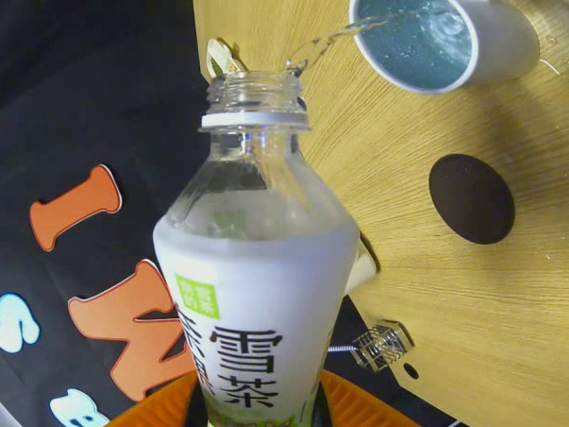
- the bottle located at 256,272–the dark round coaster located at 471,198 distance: 27.0 cm
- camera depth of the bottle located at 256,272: 6.9 cm
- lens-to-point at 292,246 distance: 7.1 cm
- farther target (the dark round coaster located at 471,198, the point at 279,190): The dark round coaster located at 471,198
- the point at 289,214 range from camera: 7.5 cm
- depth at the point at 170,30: 85.1 cm
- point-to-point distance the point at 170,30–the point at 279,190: 113.7 cm
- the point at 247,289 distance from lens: 7.0 cm
